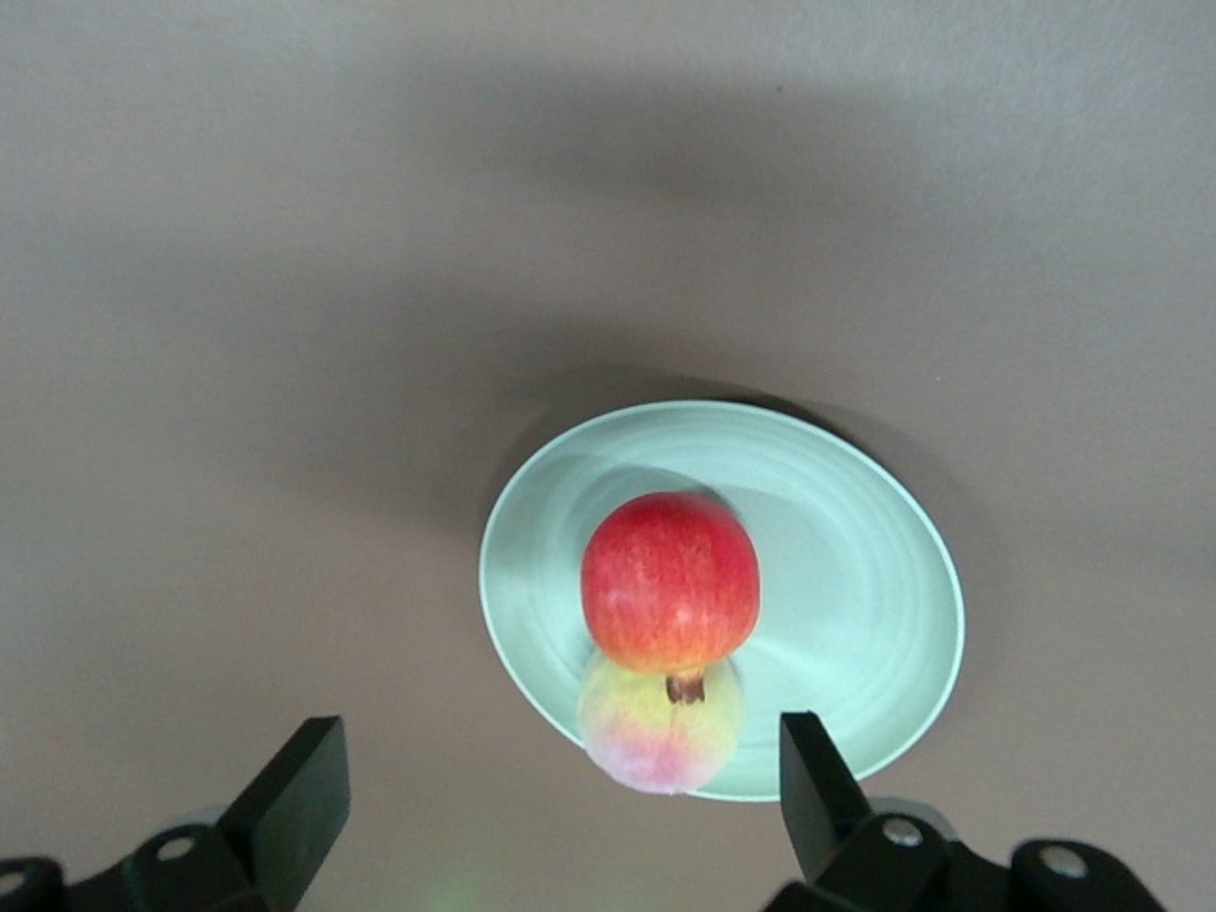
1. In a 1x2 grid whose cells are indexed by decreasing x, which cell contains the plate near [855, 641], column 1 or column 0?
column 0
2. Moving sideways, through which edge could the plate near [855, 641] leave the frame only after the longer trip: left or right?
left
